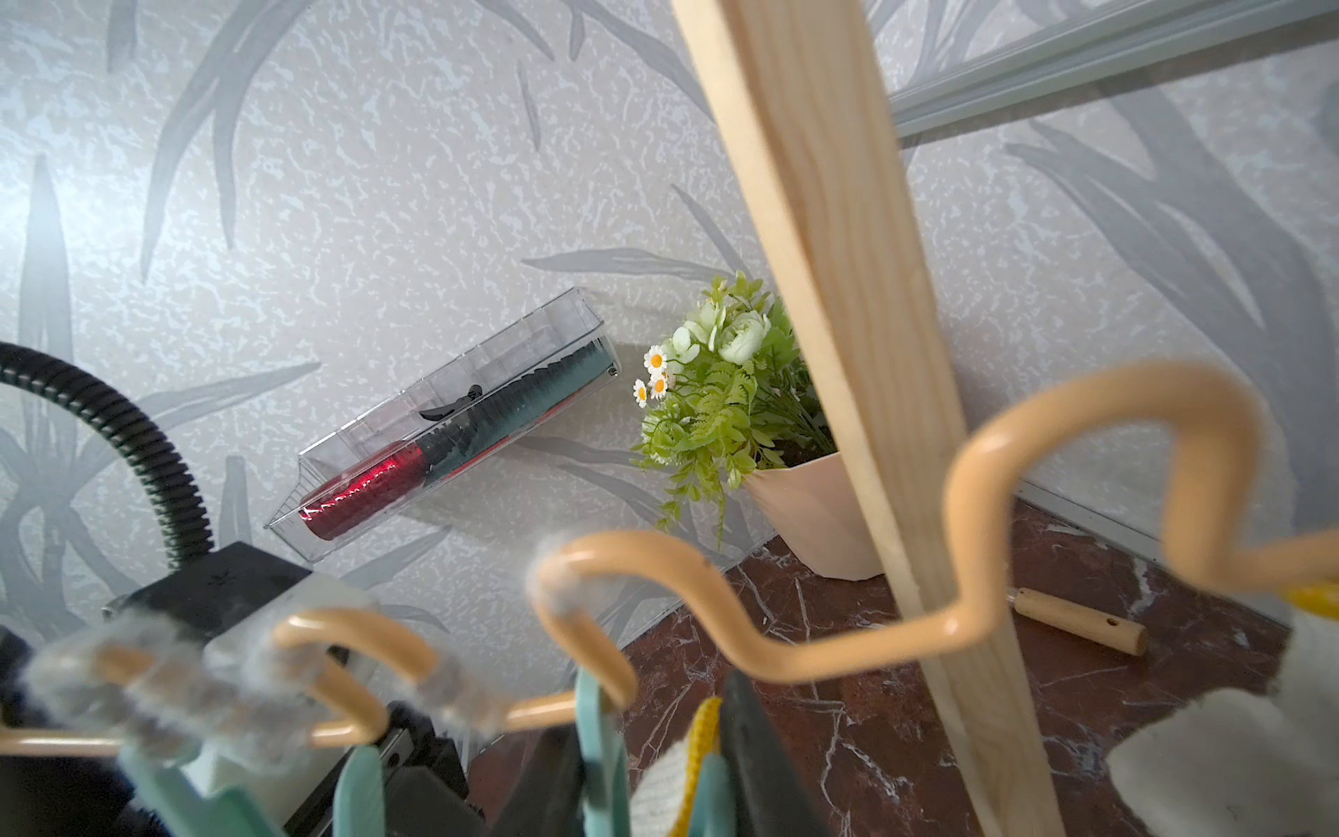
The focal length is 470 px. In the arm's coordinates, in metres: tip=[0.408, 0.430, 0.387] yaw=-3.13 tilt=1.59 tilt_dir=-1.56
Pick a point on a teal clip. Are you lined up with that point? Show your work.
Teal clip: at (602, 754)
Spot straight below the gripper: (656, 689)
Offset right in the image ≈ -0.002 m
Offset up in the image ≈ -0.018 m
Image right, in the arm's axes = (cos(yaw), sin(yaw)) = (cos(-3.13), sin(-3.13)) = (-1.000, -0.012)
Image up, in the arm's axes = (-sin(yaw), cos(yaw)) = (0.012, -1.000)
Move = offset right × image right + offset up × image up = -0.002 × (-1.000, -0.012) + (-0.018) × (0.012, -1.000) = (0.002, 0.018) m
Goal = tip + move = (0.408, 0.430) + (0.002, 0.018) = (0.410, 0.448) m
Distance to move = √(0.002² + 0.018²) = 0.018 m
Lined up (within 0.02 m)? 0.018 < 0.02, so yes
